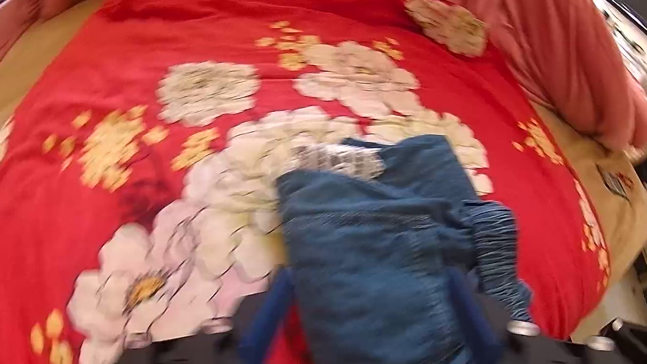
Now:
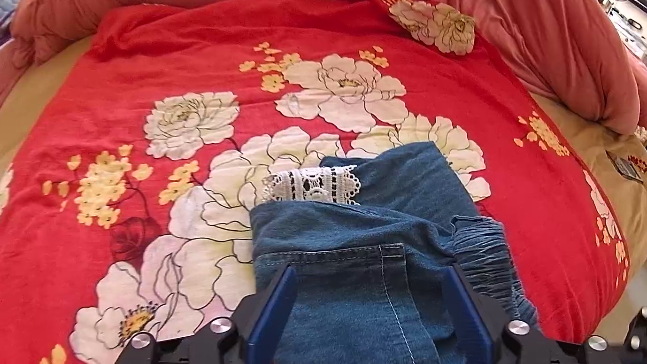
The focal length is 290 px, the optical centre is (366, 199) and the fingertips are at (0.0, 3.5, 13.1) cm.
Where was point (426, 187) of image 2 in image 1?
[439, 176]
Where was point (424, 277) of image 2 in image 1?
[449, 244]
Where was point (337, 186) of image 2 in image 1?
[362, 165]
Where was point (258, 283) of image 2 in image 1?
[286, 249]
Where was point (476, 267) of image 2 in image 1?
[492, 235]
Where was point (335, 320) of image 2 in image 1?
[373, 289]
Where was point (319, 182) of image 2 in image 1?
[345, 159]
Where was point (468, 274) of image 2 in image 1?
[485, 241]
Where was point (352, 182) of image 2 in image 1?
[377, 163]
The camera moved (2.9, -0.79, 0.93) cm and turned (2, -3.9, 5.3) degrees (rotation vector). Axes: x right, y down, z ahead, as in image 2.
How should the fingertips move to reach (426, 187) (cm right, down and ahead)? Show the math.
Same point in image 1: (439, 176)
Lens distortion: small
Corrected for the turn = (439, 176) rotated by (-2, 3.9, -5.3) degrees = (458, 178)
Parallax in x = 458 − 426 = 32 px
Pixels from centre = 458 − 366 = 92 px
Depth = (focal length × move right − pixels from centre × move ahead) / parallax = (290 × 2.9 − 92 × 0.93) / 32 = (841 − 85.56) / 32 = 755.44 / 32 = 23.6 cm
Right of the camera ≈ 5.0 cm
Down from the camera ≈ -1.1 cm
Offset = (right, down, depth) − fingertips = (5.0, -1.1, 23.6) − (0.0, 3.5, 13.1) = (5.0, -4.6, 10.5) cm
Between the fingers? no
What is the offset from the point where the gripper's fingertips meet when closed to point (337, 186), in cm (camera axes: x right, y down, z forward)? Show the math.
Same point in image 1: (362, 165)
Lens distortion: small
Corrected for the turn = (362, 165) rotated by (-2, 3.9, -5.3) degrees = (379, 175)
Parallax in x = 379 − 337 = 42 px
Pixels from centre = 379 − 366 = 13 px
Depth = (focal length × move right − pixels from centre × move ahead) / parallax = (290 × 2.9 − 13 × 0.93) / 42 = (841 − 12.09) / 42 = 828.91 / 42 = 19.7 cm
Right of the camera = (x − centre x) × depth / focal length = (337 − 366) × 19.7 / 290 = -2.0 cm
Down from the camera = (y − centre y) × depth / focal length = (186 − 199) × 19.7 / 290 = -0.9 cm
Offset = (right, down, depth) − fingertips = (-2.0, -0.9, 19.7) − (0.0, 3.5, 13.1) = (-2.0, -4.4, 6.6) cm
Between the fingers? no
